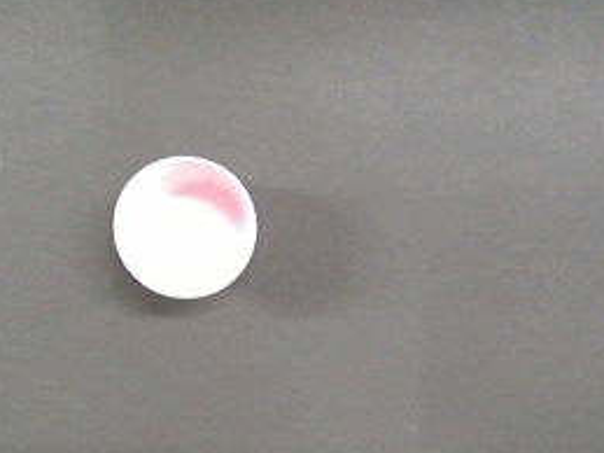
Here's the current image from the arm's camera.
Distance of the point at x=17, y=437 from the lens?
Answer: 58.0 centimeters
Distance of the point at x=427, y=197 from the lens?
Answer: 57.6 centimeters
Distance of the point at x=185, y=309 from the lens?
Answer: 57.9 centimeters
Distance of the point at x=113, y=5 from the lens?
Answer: 57.6 centimeters
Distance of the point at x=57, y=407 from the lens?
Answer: 58.0 centimeters
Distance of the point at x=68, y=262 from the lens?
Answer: 57.9 centimeters
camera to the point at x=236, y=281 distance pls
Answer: 57.8 centimeters
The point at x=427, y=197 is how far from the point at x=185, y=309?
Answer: 16.9 centimeters
